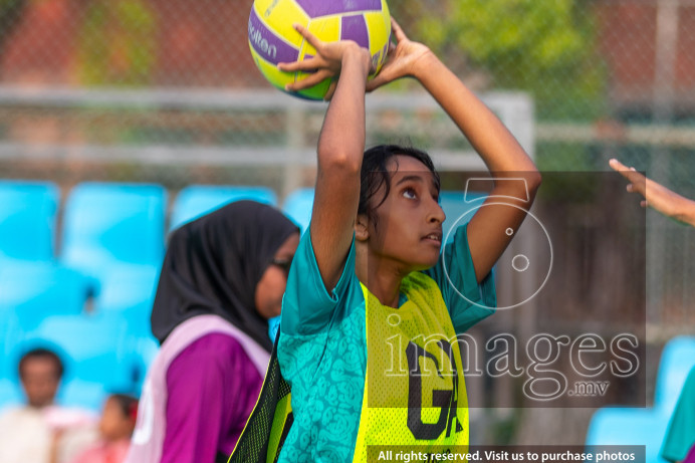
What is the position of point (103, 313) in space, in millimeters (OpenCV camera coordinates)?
(-1384, 469, 19517)

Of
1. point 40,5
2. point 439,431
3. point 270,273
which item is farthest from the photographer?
point 40,5

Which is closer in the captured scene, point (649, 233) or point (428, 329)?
point (428, 329)

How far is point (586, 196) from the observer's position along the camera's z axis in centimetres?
2852

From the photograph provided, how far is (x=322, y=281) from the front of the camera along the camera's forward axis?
21.1 ft

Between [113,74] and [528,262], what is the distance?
13.9 metres

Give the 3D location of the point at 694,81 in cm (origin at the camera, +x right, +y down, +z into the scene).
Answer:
(356, -154, 3500)

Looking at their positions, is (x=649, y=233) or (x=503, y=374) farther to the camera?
(x=649, y=233)

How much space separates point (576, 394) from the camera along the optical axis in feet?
69.3

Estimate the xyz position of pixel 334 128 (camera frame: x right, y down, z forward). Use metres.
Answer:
(-0.02, -0.19, 6.40)

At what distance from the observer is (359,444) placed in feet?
21.5

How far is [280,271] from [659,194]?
1973 millimetres

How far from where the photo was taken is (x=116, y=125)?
28426mm

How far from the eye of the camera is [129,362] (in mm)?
18593

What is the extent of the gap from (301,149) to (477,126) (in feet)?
45.9

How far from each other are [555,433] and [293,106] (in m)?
2.57

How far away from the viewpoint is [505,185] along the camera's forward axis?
707 cm

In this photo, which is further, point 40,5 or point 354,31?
point 40,5

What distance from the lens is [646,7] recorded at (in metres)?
36.2

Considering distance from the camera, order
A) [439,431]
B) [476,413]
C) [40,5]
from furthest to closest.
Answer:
[40,5], [476,413], [439,431]

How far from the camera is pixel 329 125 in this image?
253 inches

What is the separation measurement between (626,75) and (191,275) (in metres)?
27.4

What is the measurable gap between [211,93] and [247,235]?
518 inches
